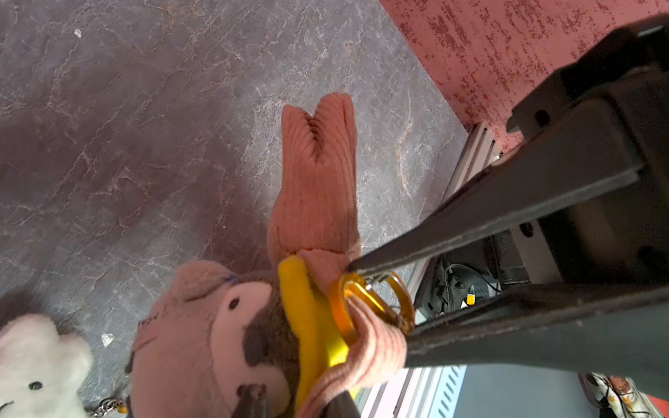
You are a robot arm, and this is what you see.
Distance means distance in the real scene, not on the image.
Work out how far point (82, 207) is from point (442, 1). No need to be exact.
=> Just about 0.62 m.
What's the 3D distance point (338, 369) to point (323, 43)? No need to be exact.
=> Approximately 0.46 m.
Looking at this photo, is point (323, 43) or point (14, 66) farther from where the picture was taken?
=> Point (323, 43) sits farther back.
